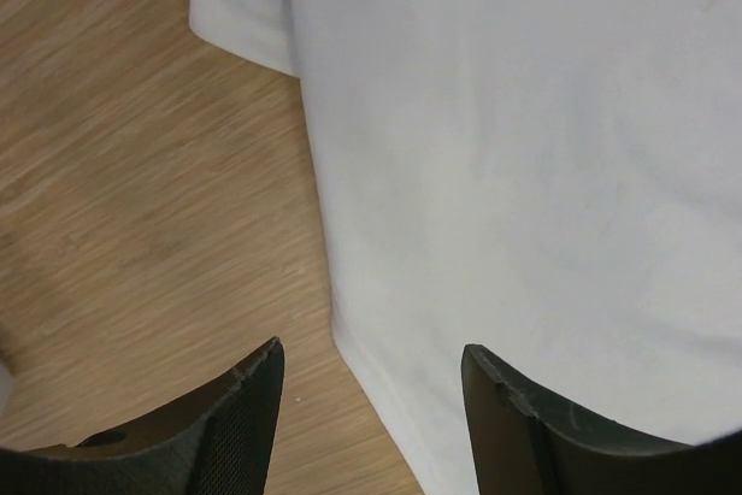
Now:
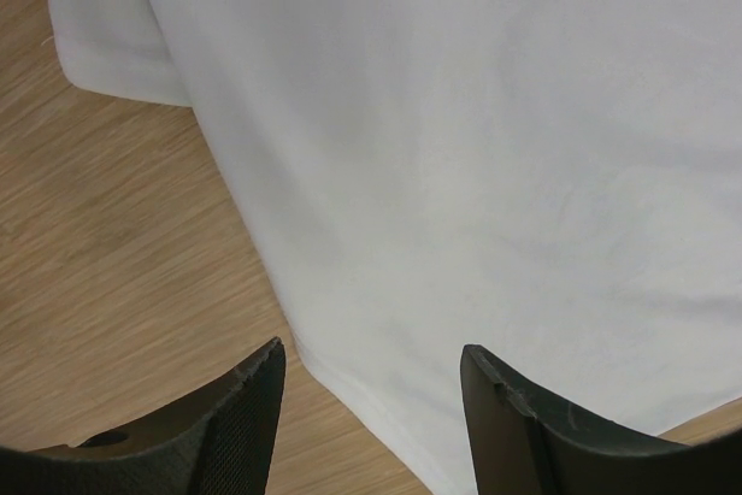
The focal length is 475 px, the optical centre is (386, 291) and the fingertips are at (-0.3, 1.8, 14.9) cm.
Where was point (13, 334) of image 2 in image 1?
[67, 334]
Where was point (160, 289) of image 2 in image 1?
[202, 296]
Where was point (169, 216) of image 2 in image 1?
[215, 229]
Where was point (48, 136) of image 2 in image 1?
[116, 157]
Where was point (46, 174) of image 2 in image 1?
[111, 190]
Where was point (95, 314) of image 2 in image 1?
[142, 318]
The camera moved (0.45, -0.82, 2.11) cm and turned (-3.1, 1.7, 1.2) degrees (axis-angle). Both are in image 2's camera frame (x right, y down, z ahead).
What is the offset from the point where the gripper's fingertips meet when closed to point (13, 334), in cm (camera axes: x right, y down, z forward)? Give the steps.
Match in image 1: (67, 334)
Lens distortion: small
With the camera's turn undone = (67, 334) rotated by (3.1, -1.7, -1.2) degrees = (48, 316)
Parallax in x = 48 - 13 = 35 px
Pixels from centre = 48 - 386 = -338 px
Depth = (focal length * move right - pixels from centre * move ahead) / parallax = (475 * 0.45 - (-338) * 2.11) / 35 = (213.75 - (-713.18)) / 35 = 926.93 / 35 = 26.5 cm
Right of the camera ≈ -21.1 cm
Down from the camera ≈ 2.4 cm
From the fingertips = (right, down, depth) - fingertips = (-21.1, 2.4, 26.5) - (-0.3, 1.8, 14.9) = (-20.8, 0.6, 11.6) cm
If I closed now, would that point be between the fingertips? no
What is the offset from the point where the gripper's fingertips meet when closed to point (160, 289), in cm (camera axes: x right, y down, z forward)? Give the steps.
Match in image 1: (202, 296)
Lens distortion: small
With the camera's turn undone = (202, 296) rotated by (3.1, -1.7, -1.2) degrees = (185, 274)
Parallax in x = 185 - 160 = 25 px
Pixels from centre = 185 - 386 = -201 px
Depth = (focal length * move right - pixels from centre * move ahead) / parallax = (475 * 0.45 - (-201) * 2.11) / 25 = (213.75 - (-424.11)) / 25 = 637.86 / 25 = 25.5 cm
Right of the camera = (x - centre x) * depth / focal length = (160 - 386) * 25.5 / 475 = -12.1 cm
Down from the camera = (y - centre y) * depth / focal length = (289 - 291) * 25.5 / 475 = -0.1 cm
From the fingertips = (right, down, depth) - fingertips = (-12.1, -0.1, 25.5) - (-0.3, 1.8, 14.9) = (-11.8, -1.9, 10.6) cm
If I closed now, would that point be between the fingertips? no
